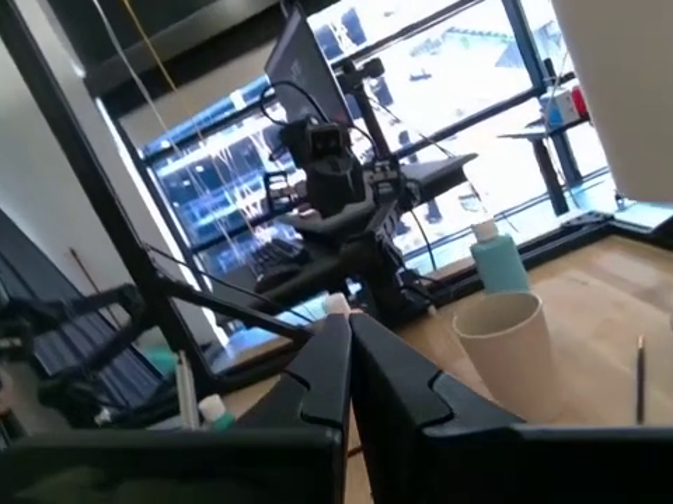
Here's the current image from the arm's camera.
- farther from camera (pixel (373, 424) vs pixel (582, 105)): pixel (582, 105)
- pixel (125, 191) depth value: 3.55 metres
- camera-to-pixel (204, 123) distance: 3.63 metres
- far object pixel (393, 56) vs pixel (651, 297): pixel (393, 56)
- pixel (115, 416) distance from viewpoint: 0.86 metres
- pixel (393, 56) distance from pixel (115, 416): 3.46 metres
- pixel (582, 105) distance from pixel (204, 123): 2.68 metres
